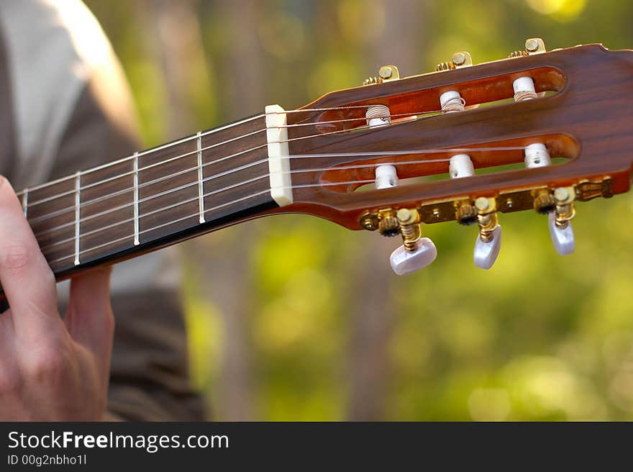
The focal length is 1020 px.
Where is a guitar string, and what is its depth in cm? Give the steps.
Position in the image: (293, 171)
Opposite edges: (30, 221), (519, 150)
Span in pixels = sqrt((519 - 30)^2 + (221 - 150)^2) = 494 px
True span: about 23.8 cm
Distance = focal length * true span / span in pixels = 1020 * 23.8 / 494 = 49.1 cm
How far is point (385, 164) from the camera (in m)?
0.494
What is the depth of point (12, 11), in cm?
69.3
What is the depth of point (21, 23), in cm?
69.0
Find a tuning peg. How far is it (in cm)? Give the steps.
Position in the image: (487, 233)
Opposite edges: (486, 268), (488, 198)
Span in pixels = sqrt((488 - 486)^2 + (268 - 198)^2) = 70 px
True span: about 3.2 cm
Distance = focal length * true span / span in pixels = 1020 * 3.2 / 70 = 46.6 cm
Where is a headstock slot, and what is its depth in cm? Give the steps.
Position in the image: (422, 99)
Opposite edges: (290, 123), (562, 73)
Span in pixels = sqrt((562 - 290)^2 + (123 - 73)^2) = 277 px
True span: about 13.7 cm
Distance = focal length * true span / span in pixels = 1020 * 13.7 / 277 = 50.4 cm
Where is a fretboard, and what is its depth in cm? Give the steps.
Position in the image: (152, 196)
Opposite edges: (35, 235), (266, 160)
Span in pixels = sqrt((266 - 35)^2 + (235 - 160)^2) = 243 px
True span: about 12.9 cm
Distance = focal length * true span / span in pixels = 1020 * 12.9 / 243 = 54.1 cm
